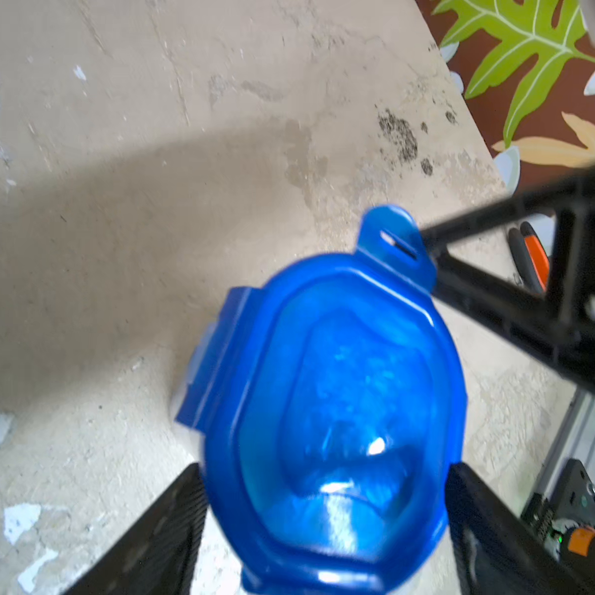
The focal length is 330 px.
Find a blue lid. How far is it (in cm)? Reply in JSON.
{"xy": [317, 521], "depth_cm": 8.5}
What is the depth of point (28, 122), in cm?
18.9
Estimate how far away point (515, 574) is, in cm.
6.3
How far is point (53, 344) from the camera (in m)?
0.174
